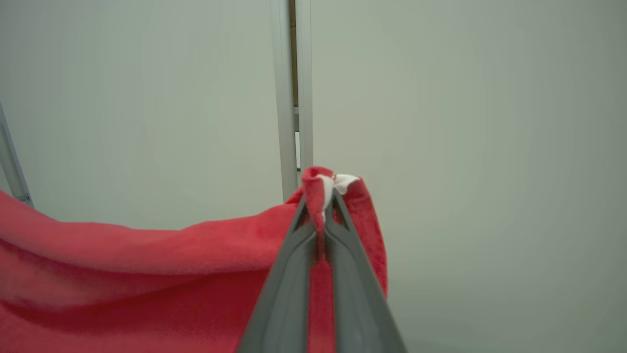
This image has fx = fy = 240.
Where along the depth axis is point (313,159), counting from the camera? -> Roughly 57.2cm
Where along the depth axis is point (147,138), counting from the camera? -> Roughly 66.1cm
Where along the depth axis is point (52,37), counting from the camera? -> Roughly 64.2cm
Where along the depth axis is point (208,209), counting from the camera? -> Roughly 67.7cm
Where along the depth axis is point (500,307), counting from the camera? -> Roughly 56.5cm
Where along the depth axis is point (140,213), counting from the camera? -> Roughly 73.3cm
